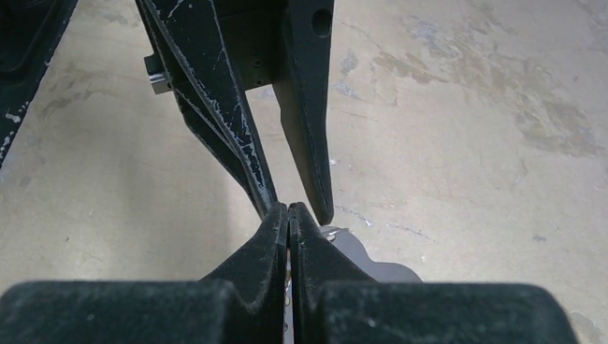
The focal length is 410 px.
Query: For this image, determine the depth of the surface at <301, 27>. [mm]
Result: The surface at <301, 27> sits about 136 millimeters away.
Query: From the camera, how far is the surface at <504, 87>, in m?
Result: 0.402 meters, roughly.
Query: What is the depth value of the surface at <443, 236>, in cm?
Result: Approximately 27.9 centimeters.
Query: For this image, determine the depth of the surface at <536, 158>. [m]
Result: I'd say 0.345 meters.
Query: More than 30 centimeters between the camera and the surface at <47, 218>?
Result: no
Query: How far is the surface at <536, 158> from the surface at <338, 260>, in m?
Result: They're about 0.318 meters apart.
